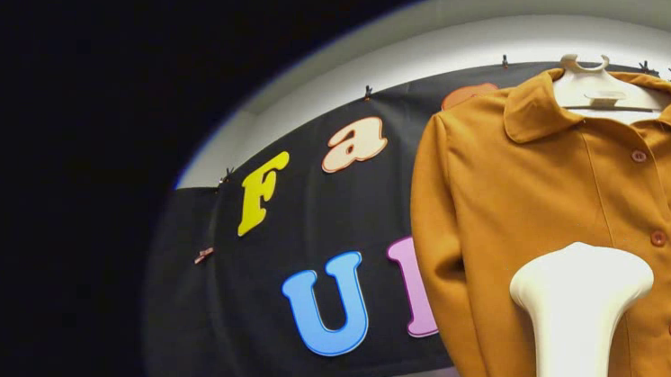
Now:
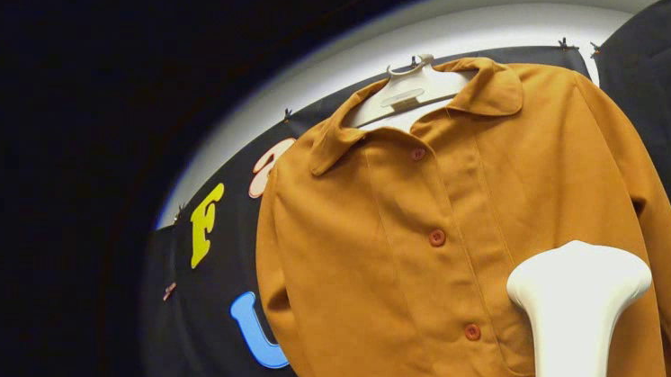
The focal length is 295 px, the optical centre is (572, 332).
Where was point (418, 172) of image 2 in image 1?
[639, 173]
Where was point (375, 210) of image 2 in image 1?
[595, 197]
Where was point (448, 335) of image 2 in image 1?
[653, 329]
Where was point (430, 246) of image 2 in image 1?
[651, 244]
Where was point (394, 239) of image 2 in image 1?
[616, 230]
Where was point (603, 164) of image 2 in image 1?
out of view
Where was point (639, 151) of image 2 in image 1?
out of view
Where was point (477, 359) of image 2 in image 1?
out of view
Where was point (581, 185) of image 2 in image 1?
out of view
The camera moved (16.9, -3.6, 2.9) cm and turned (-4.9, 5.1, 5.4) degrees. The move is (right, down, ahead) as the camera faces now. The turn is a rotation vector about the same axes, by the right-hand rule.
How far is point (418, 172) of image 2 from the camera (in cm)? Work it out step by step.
Same point in image 1: (639, 173)
Lens distortion: too large to triangulate
Estimated depth ≈ 20.6 cm
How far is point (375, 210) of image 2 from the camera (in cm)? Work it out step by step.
Same point in image 1: (595, 197)
Lens distortion: too large to triangulate
Estimated depth ≈ 20.6 cm
